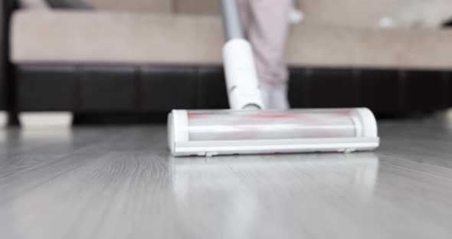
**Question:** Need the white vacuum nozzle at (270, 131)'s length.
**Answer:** Looks like 24.5 cm.

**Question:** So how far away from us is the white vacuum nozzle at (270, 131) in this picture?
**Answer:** 67.2 cm.

